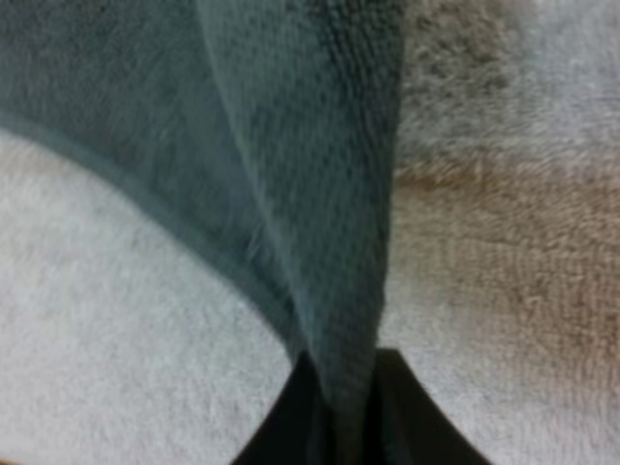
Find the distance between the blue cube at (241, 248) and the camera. I can't tell, because I don't see any blue cube.
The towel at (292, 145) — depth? Roughly 3.7 inches.
